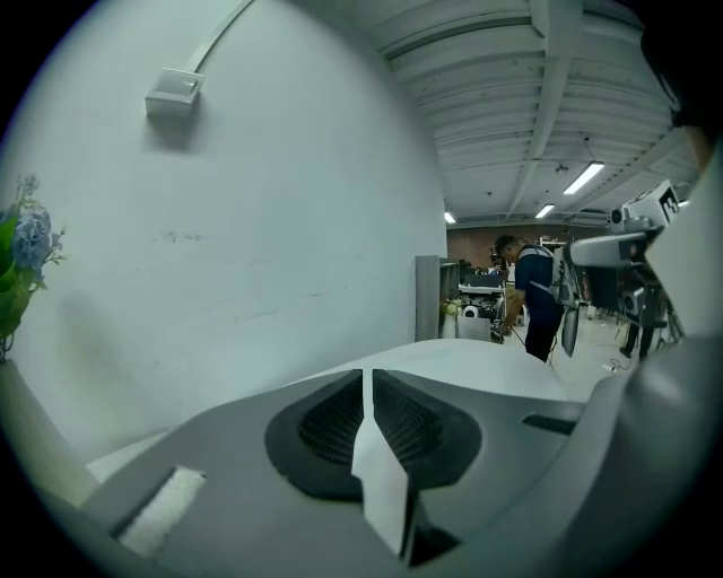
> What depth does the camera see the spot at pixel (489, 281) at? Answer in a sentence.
The camera is separated from the spot at pixel (489, 281) by 289.4 cm.
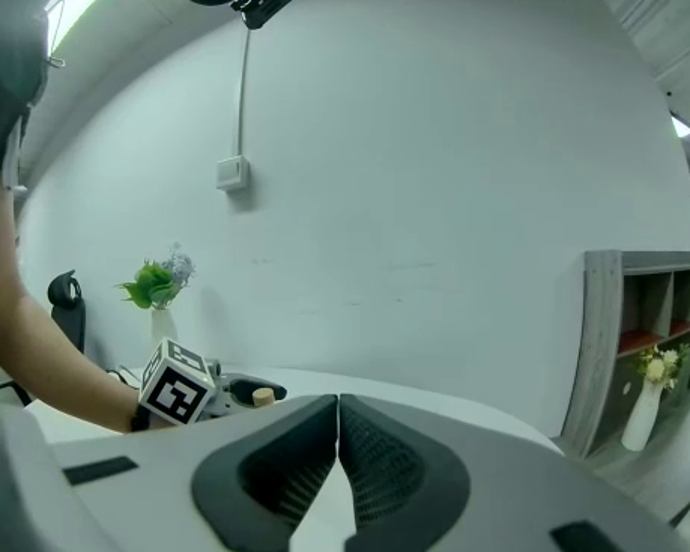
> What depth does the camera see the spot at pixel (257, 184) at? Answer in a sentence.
The camera is separated from the spot at pixel (257, 184) by 62.3 cm.
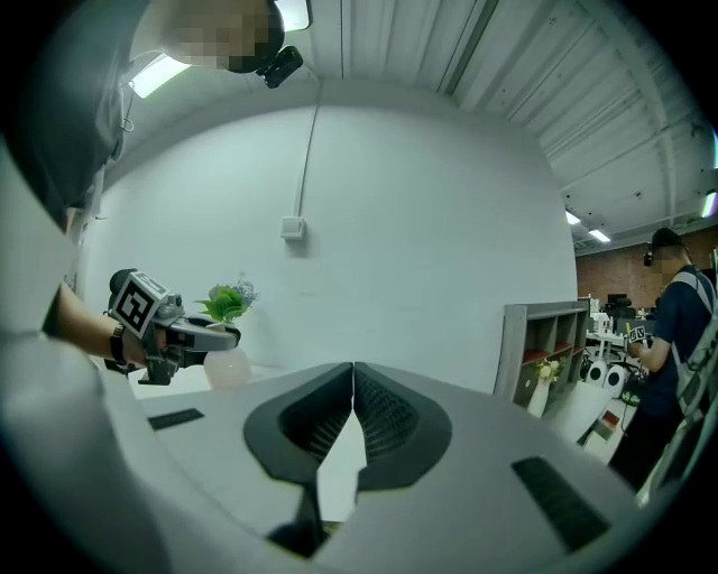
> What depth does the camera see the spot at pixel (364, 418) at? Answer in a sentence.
The camera is separated from the spot at pixel (364, 418) by 8.9 cm.
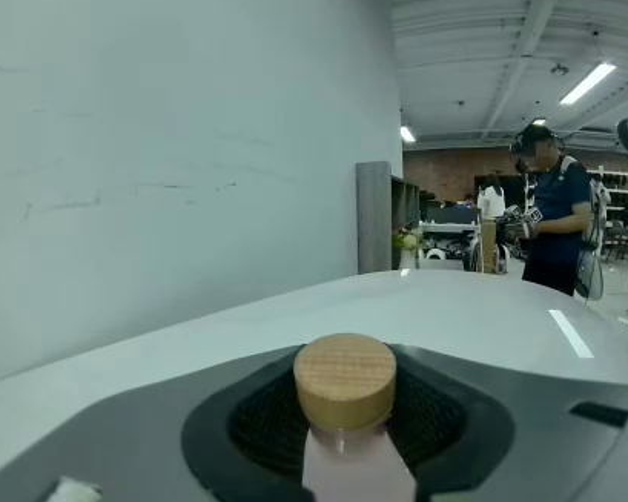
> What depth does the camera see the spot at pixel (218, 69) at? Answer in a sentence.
The camera is separated from the spot at pixel (218, 69) by 32.1 cm.
